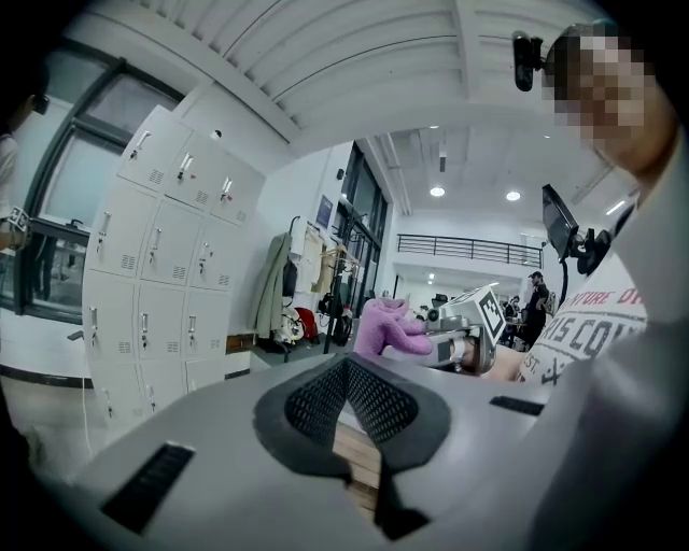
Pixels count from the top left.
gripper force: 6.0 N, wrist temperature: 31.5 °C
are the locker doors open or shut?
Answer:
the locker doors look shut.
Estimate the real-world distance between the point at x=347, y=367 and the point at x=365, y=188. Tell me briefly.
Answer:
Between the point at x=347, y=367 and the point at x=365, y=188, the distance is 201.2 in.
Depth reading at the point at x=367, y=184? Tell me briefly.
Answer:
The range from the camera to the point at x=367, y=184 is 177.3 in.
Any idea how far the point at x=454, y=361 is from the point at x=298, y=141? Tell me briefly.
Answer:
The Euclidean distance from the point at x=454, y=361 to the point at x=298, y=141 measures 90.7 in.
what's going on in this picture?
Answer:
it's a fisheye view from a gripper in a big white room, with lockers, hanging clothes, and someone close by on the right with a purple glove-like thing and a device near their hand.
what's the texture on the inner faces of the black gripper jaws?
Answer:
a mesh-like grid of small holes
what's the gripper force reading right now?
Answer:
the gripper force is 6.0 N.
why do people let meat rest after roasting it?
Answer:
resting lets the juices settle back into the meat so it stays moist when you cut it.
